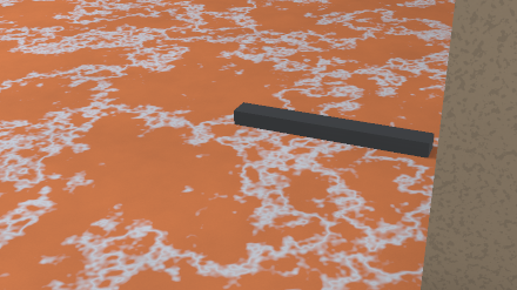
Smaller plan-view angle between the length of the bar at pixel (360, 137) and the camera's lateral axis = 25°
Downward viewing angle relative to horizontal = 27°
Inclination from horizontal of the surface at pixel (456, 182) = 90°
